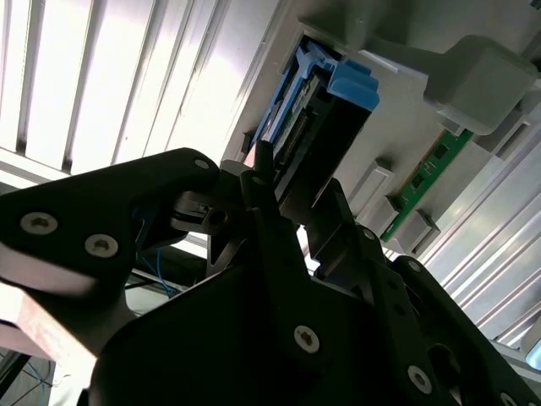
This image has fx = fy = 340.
Give me the direct distance from pixel column 264, row 57 to the disk near column 325, row 127. [centimetres] Round it.
16 centimetres
Guess how far the disk near column 325, row 127 is from the lens. [centimetres] Round it.
12 centimetres
Now find how far pixel column 161, row 145 is from pixel column 84, row 282. [centimetres] Round it.
24 centimetres
what is distance between pixel column 258, row 57 and pixel column 293, row 301
[centimetres] Round it.
22 centimetres
Give me the range from the camera to pixel column 161, row 145. [centimetres] Round it.
29 centimetres
Distance of pixel column 94, row 266 relative to pixel column 56, row 91? [centimetres] Round it.
27 centimetres
Which one is closer to the lens, pixel column 264, row 57 or pixel column 293, row 301, in this image?
Pixel column 293, row 301
